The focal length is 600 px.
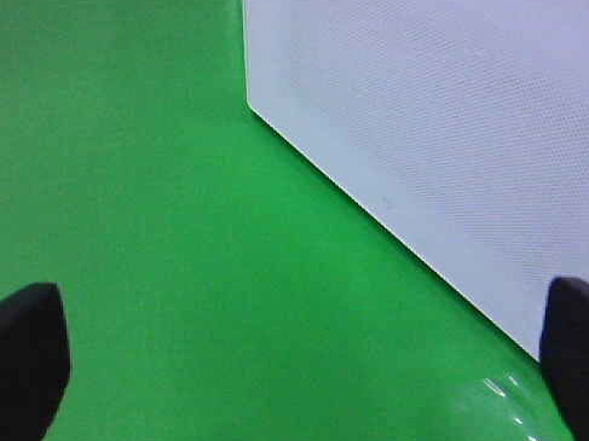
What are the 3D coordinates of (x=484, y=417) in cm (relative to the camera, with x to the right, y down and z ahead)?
(11.3, 11.6, 36.6)

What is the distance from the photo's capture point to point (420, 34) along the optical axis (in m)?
0.31

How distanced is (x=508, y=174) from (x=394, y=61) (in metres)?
0.09

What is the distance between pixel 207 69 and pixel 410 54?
282mm

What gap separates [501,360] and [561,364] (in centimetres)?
28.8

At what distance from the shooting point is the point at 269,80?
0.46 m

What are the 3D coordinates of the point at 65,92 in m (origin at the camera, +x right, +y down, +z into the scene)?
(-0.206, -0.116, 0.537)

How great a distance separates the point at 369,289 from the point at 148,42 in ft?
1.11

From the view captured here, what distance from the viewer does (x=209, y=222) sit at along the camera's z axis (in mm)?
451

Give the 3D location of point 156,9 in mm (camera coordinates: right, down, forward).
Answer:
(-145, -223, 618)

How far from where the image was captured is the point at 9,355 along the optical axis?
4.00 inches

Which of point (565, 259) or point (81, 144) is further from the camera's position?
point (81, 144)

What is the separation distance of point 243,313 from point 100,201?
149 mm

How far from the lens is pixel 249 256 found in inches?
17.04

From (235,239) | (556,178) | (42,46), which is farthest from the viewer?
(42,46)

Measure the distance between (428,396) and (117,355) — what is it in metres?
0.19

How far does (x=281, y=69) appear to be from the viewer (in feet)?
1.44

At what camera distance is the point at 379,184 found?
41.6 cm

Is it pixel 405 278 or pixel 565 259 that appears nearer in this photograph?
pixel 565 259

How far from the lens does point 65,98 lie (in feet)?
1.75

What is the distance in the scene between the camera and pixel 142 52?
0.57 meters

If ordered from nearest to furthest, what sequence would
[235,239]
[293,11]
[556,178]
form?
[556,178], [293,11], [235,239]
